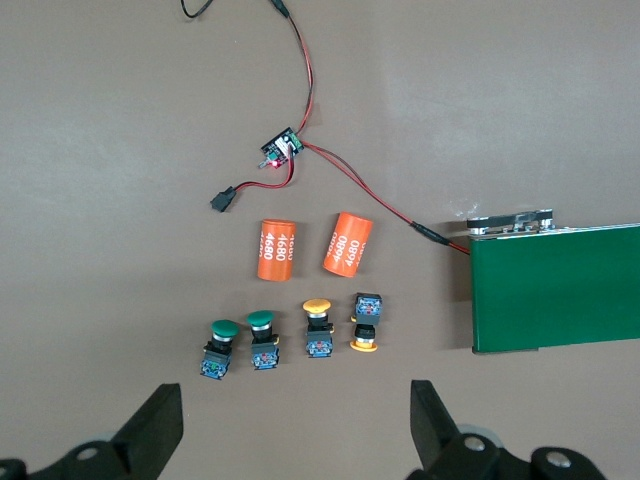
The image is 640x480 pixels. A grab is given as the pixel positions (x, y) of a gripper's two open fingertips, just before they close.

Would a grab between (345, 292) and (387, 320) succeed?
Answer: Yes

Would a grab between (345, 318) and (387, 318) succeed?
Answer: Yes

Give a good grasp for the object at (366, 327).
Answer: [[347, 318], [384, 320]]

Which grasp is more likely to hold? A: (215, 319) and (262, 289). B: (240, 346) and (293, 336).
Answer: B

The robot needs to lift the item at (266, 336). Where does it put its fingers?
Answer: [[247, 339], [286, 335]]

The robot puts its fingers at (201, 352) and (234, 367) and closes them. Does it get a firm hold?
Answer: Yes

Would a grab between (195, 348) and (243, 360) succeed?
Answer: Yes

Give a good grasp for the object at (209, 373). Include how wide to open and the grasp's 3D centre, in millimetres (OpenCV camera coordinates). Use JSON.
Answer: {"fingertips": [[201, 341], [240, 352]], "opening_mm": 59, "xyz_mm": [-149, 150, 565]}

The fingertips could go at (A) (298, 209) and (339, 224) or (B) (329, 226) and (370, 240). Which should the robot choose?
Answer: B

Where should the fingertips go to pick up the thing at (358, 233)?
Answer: [[324, 236], [369, 250]]

